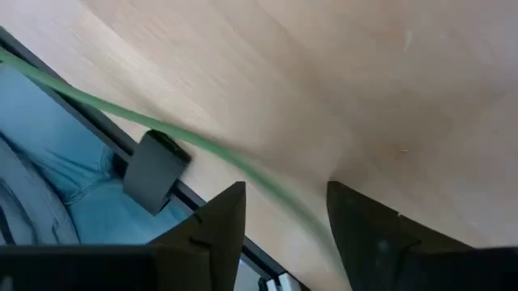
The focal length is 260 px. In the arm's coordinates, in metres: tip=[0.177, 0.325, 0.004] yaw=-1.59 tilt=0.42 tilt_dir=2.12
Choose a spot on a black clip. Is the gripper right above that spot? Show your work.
Black clip: at (155, 169)
Where the gripper would land: (289, 181)
Offset right in the image ≈ -0.064 m
Offset up in the image ≈ -0.003 m
Image right, in the arm's axes = (cos(yaw), sin(yaw)) = (cos(-1.59), sin(-1.59)) = (-0.019, -1.000)
Image up, in the arm's axes = (-sin(yaw), cos(yaw)) = (1.000, -0.019)
Move = offset right × image right + offset up × image up = -0.064 × (-0.019, -1.000) + (-0.003) × (1.000, -0.019) = (-0.002, 0.064) m
New position = tip + move = (0.177, 0.325) + (-0.002, 0.064) = (0.175, 0.389) m
Distance to move = √((-0.002)² + 0.064²) = 0.064 m
Lined up (within 0.02 m)? 0.064 ≥ 0.02, so no
